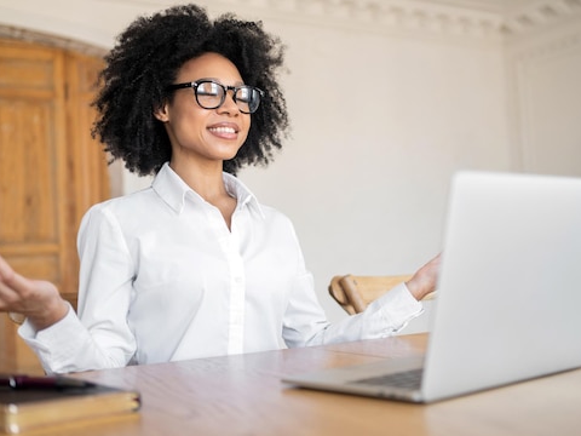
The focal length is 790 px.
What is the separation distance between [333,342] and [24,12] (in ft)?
12.6

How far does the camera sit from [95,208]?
66.6 inches

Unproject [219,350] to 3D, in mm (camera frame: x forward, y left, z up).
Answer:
(1695, 153, -286)

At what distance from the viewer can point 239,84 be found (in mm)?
1880

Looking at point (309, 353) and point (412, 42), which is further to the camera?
point (412, 42)

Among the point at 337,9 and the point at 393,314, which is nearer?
the point at 393,314

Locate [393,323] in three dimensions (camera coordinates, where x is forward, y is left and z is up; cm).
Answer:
(159, -21, -21)

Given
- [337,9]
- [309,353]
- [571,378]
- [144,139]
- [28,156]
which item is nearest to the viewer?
[571,378]

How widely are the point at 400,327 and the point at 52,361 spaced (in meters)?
0.70

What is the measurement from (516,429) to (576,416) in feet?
0.28

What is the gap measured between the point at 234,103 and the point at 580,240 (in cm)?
107

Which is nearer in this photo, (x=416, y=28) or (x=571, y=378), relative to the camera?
(x=571, y=378)

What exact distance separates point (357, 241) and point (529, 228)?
513 cm

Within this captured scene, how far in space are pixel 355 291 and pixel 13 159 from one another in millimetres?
3697

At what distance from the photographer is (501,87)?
6.77 meters

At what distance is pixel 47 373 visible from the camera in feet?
4.42

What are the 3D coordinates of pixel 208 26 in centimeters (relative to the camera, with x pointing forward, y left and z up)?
(202, 21, 49)

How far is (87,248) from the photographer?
1665mm

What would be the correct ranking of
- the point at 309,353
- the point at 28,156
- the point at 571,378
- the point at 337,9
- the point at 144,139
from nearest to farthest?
the point at 571,378 → the point at 309,353 → the point at 144,139 → the point at 28,156 → the point at 337,9

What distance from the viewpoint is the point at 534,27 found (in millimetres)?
6445

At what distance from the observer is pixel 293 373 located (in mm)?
1101

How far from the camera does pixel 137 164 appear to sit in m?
2.11

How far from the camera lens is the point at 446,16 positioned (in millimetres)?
6341
